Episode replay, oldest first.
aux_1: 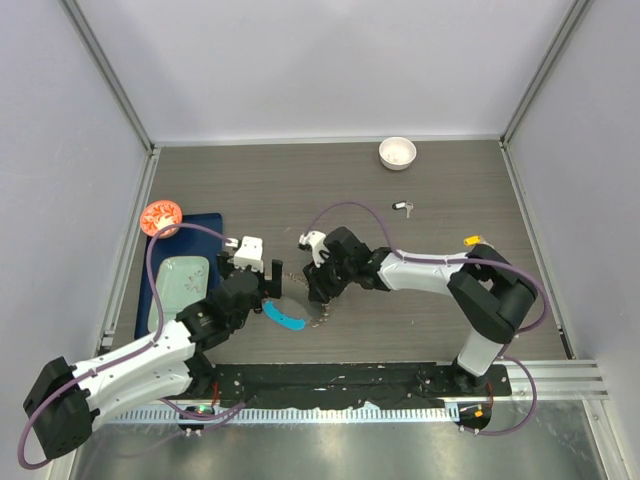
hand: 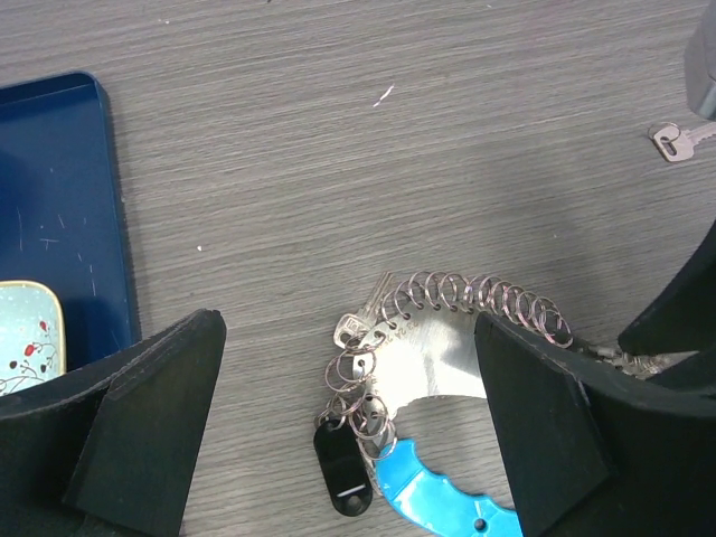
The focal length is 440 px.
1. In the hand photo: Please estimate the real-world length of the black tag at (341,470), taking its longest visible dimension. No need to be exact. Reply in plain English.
Looks like 0.05 m.
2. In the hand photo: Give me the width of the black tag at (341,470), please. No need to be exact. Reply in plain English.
It's about 0.02 m across.
